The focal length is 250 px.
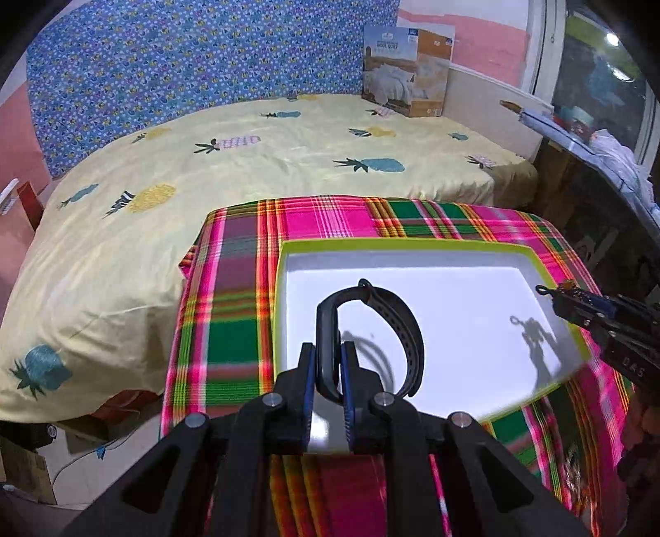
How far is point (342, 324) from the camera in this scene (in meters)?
0.19

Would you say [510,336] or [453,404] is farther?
[510,336]

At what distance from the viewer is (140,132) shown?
2.383ft

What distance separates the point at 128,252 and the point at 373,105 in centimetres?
133.0

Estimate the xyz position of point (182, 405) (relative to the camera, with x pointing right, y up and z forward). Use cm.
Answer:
(-9.6, -8.1, 13.6)

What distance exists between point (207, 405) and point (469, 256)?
0.26 metres

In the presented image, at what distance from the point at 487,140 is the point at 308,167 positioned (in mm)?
1085

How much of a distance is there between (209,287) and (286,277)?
67 mm

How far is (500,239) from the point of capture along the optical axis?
0.927ft

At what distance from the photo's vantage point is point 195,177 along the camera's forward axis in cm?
47.8

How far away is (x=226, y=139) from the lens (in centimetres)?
64.7

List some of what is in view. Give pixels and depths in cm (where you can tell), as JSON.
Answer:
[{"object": "plaid cloth", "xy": [231, 313], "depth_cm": 18.5}, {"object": "band", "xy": [387, 330]}, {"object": "tray", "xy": [412, 244], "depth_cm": 21.3}, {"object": "bed", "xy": [247, 165], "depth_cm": 51.7}]

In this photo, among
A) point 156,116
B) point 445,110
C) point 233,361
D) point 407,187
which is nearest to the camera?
point 233,361

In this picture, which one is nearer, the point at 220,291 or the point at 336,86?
the point at 220,291

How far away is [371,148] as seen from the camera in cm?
63.8

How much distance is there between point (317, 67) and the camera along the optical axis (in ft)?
3.19

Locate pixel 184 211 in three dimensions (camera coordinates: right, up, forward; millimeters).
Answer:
(-252, 128, 387)

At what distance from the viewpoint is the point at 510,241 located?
28.3cm
